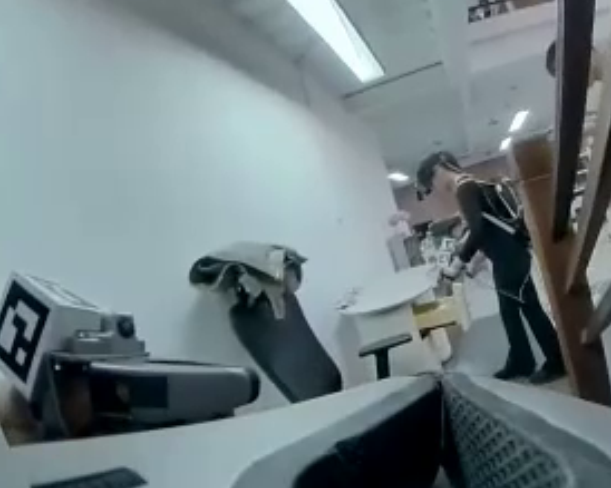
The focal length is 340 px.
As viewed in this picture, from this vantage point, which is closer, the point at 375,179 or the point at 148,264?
the point at 148,264

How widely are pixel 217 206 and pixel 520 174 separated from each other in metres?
1.28

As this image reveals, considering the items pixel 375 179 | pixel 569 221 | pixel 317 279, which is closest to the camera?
pixel 569 221

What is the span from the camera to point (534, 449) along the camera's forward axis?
2.20 inches

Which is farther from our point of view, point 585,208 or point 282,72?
point 282,72

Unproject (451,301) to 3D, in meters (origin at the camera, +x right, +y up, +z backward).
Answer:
(0.793, -0.345, -1.767)

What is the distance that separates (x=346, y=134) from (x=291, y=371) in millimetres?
2660

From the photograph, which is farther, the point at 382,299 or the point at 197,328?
the point at 382,299

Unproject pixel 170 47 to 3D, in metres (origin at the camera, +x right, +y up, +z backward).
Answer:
(-0.667, 0.847, -1.456)

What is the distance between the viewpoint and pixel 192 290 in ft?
4.33

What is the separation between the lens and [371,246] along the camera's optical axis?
10.016ft

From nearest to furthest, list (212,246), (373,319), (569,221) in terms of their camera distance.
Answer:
(569,221)
(212,246)
(373,319)

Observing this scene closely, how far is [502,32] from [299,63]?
1.99 meters

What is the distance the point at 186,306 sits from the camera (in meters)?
1.27

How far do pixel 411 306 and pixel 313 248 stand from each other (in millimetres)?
702

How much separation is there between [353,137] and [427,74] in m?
1.04

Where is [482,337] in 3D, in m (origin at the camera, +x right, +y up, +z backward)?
(1.475, -0.867, -2.627)

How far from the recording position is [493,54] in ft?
8.52

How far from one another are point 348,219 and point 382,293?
0.88m

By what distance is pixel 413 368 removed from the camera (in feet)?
5.82

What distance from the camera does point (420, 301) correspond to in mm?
1931

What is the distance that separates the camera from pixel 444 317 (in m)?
1.74

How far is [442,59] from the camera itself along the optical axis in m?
2.68
